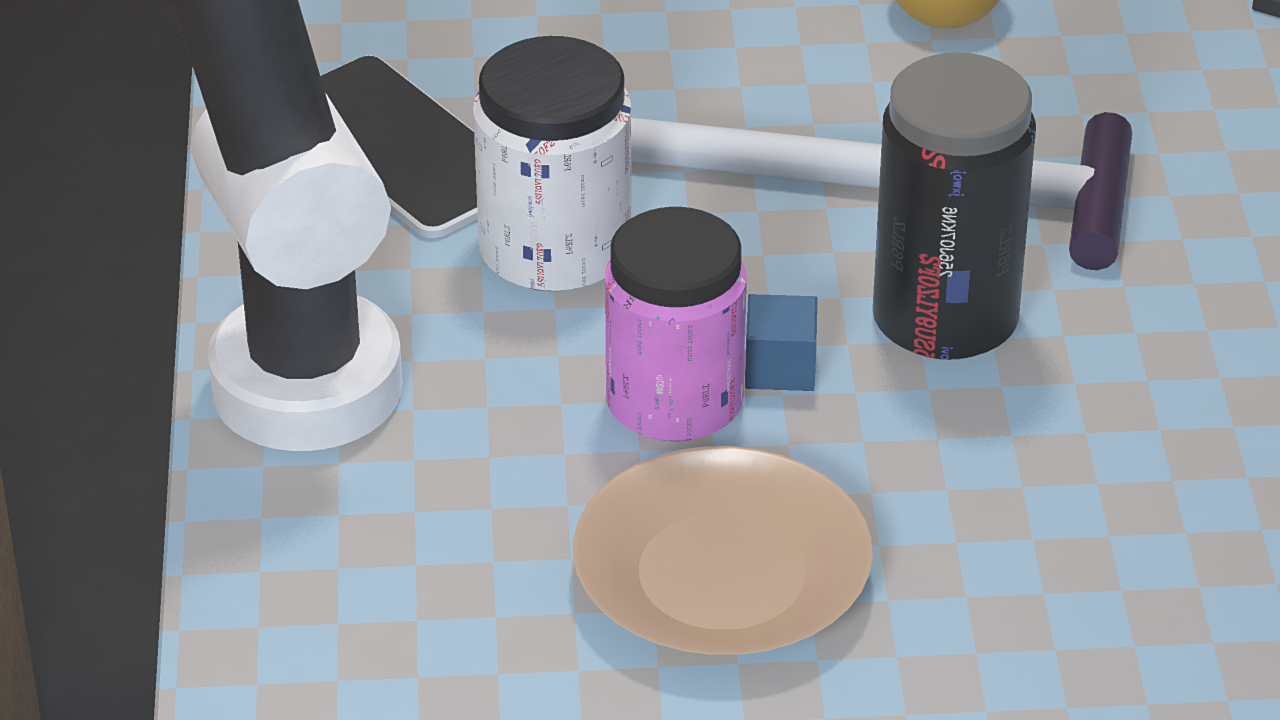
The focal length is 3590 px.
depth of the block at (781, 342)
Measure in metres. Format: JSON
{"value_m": 1.9}
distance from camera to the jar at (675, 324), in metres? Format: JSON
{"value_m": 1.8}
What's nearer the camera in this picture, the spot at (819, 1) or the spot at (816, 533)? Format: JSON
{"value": "spot at (816, 533)"}
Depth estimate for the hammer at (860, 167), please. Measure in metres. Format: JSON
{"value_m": 2.0}
